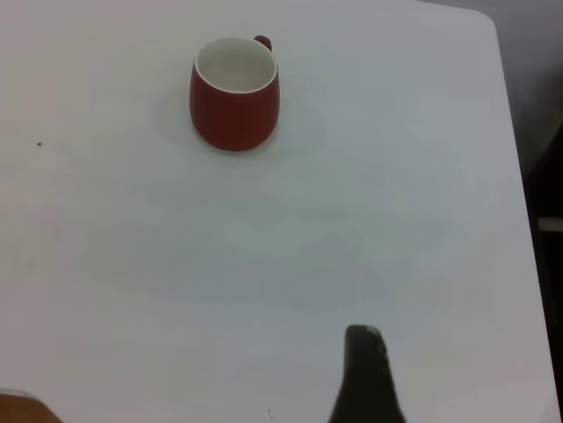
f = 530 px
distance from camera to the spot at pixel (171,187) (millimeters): 510
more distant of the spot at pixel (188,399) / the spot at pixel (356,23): spot at pixel (356,23)
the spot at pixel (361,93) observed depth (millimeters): 595
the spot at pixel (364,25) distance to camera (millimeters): 652
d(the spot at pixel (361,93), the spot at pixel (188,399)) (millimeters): 368
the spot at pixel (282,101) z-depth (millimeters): 578
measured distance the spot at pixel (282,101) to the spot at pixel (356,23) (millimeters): 161
